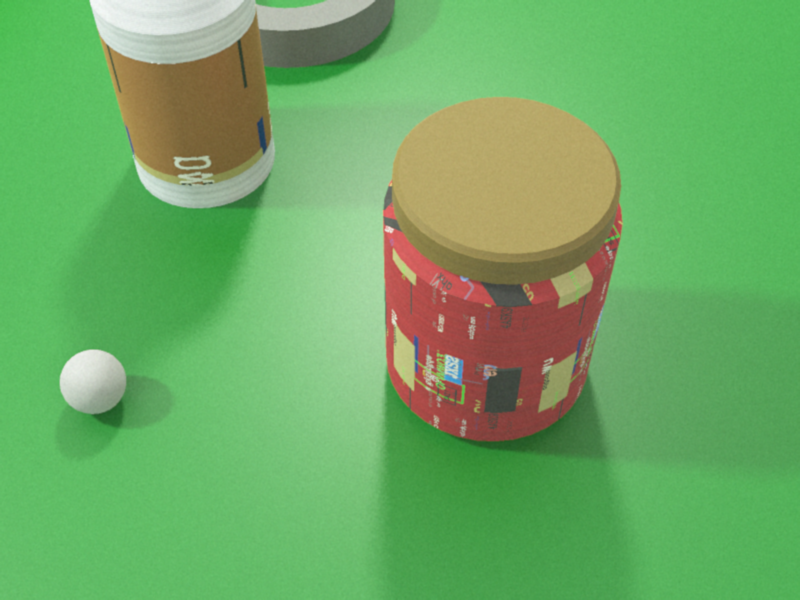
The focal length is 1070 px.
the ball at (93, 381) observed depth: 41.2 cm
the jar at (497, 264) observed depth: 33.5 cm
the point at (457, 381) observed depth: 38.6 cm
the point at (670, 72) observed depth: 55.5 cm
